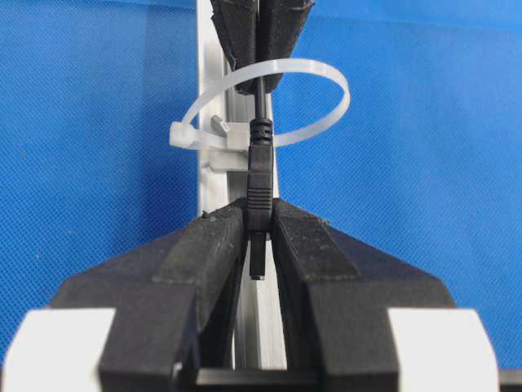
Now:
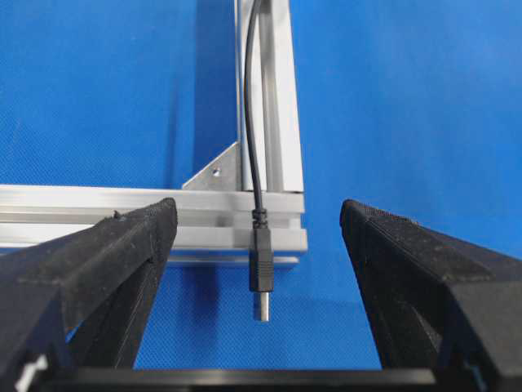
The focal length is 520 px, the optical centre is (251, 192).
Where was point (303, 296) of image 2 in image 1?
out of view
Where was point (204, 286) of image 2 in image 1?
out of view
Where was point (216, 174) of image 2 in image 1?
out of view
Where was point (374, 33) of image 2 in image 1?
[425, 190]
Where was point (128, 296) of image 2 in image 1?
on the gripper
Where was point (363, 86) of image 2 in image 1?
hidden
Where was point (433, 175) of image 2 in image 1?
out of view
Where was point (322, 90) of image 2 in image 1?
hidden
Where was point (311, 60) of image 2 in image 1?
hidden
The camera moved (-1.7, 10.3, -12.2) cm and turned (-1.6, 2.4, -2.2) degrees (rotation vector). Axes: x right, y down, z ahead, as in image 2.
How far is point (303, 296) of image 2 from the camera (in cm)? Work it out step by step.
In image 1: out of view, so can't triangulate
Depth ≈ 25.6 cm
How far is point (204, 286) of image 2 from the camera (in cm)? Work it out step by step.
In image 1: out of view, so can't triangulate
Depth ≈ 25.0 cm
